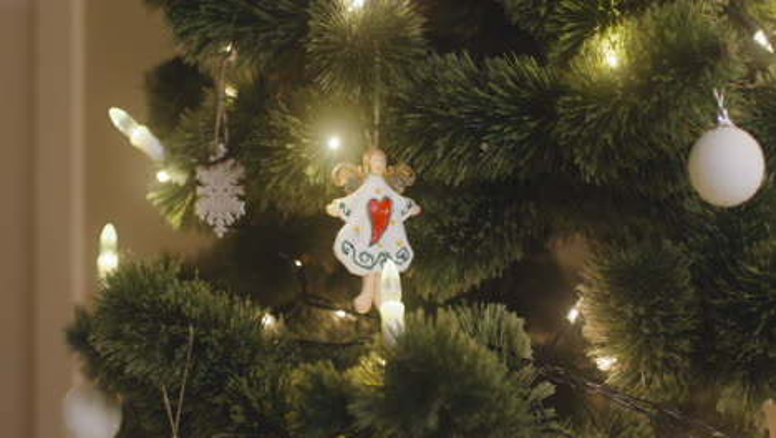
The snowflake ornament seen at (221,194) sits 80 centimeters from the camera.
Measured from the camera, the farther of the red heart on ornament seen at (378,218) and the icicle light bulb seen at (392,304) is the red heart on ornament.
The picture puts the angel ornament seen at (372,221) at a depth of 73 centimeters.
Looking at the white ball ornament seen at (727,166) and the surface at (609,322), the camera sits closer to the white ball ornament seen at (727,166).
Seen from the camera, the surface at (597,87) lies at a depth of 64 centimeters.
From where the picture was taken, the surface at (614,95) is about 63 centimeters away.
